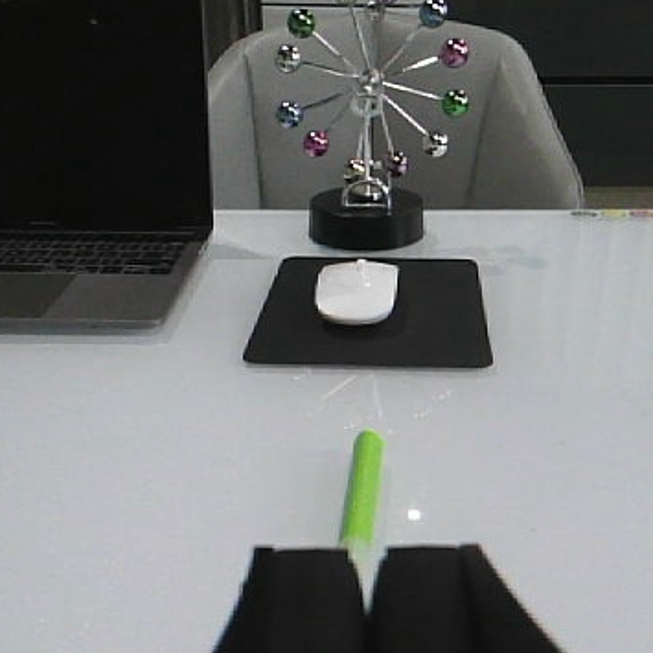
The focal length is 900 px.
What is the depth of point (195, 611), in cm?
37.7
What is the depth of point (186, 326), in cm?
64.4
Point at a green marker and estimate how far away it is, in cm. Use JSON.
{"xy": [361, 510], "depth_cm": 41.8}
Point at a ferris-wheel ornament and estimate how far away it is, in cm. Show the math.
Pixel: (365, 216)
Edges: (276, 111), (466, 111)
Span in the image = 466 − 276 = 190 px
Physical span ≈ 16.3 cm
Distance = focal length × physical span / span in the image = 900 × 16.3 / 190 = 77.2 cm
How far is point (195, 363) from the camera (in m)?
0.59
